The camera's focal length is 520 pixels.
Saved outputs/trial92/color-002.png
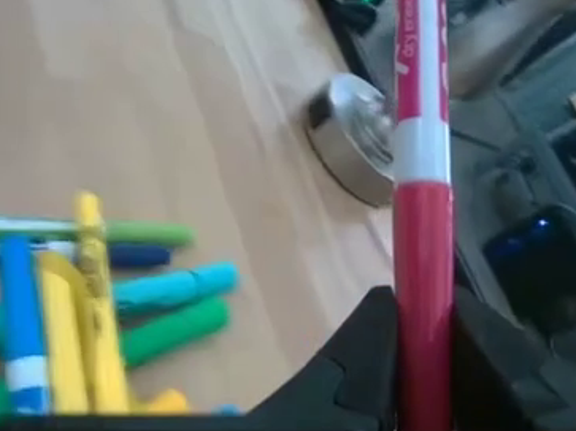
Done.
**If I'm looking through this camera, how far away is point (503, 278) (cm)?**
About 276.7 centimetres from the camera.

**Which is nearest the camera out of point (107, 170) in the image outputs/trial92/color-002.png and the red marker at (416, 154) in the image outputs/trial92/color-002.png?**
The nearer one is the red marker at (416, 154) in the image outputs/trial92/color-002.png.

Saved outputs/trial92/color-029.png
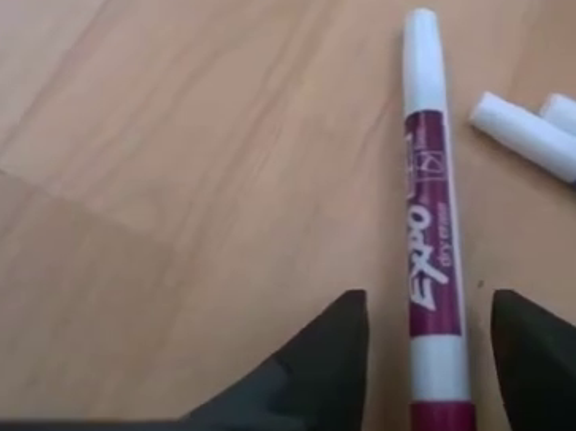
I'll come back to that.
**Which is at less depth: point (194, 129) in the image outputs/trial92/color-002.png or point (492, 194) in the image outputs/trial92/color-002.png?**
Point (194, 129) in the image outputs/trial92/color-002.png, by the look of it.

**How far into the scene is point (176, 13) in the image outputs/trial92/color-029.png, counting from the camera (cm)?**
Roughly 12.2 centimetres.

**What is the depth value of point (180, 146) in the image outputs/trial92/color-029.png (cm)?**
It's roughly 11.4 centimetres from the lens.

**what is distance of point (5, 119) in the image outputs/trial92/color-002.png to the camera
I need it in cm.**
The depth is 26.5 centimetres.

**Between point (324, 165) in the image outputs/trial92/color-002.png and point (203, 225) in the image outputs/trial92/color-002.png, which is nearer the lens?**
Point (203, 225) in the image outputs/trial92/color-002.png is in front.

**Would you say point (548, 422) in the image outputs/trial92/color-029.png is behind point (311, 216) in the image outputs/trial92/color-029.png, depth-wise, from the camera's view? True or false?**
false

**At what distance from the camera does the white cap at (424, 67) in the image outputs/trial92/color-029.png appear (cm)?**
11.7 centimetres, roughly.

